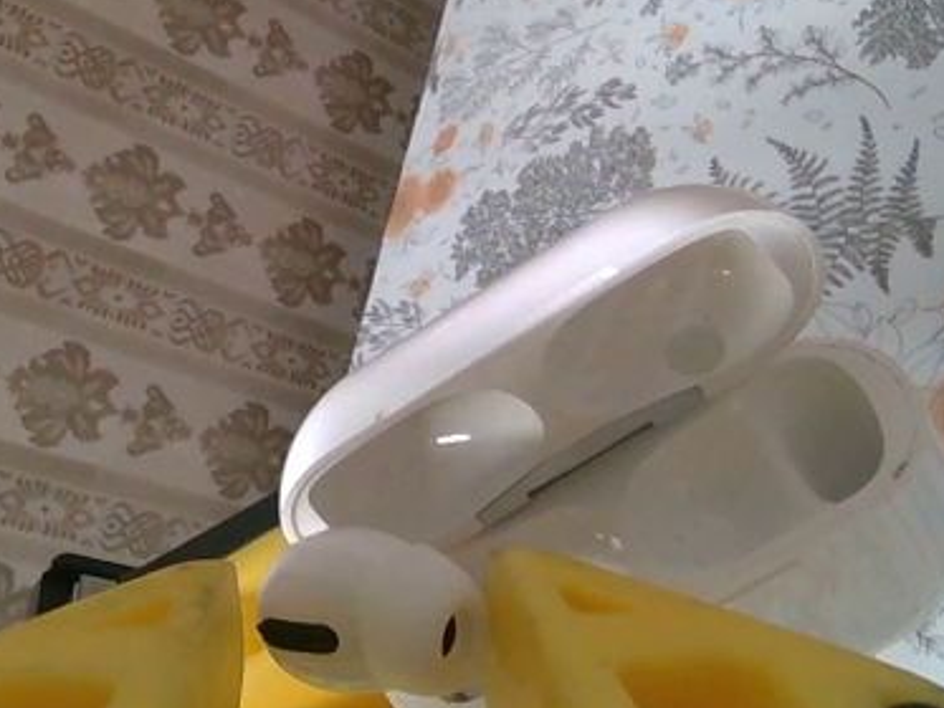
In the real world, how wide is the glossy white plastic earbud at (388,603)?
approx. 0.6in
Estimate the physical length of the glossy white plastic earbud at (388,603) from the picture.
approx. 0.8in
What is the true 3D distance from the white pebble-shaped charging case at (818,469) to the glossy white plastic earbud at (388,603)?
approx. 1.7in
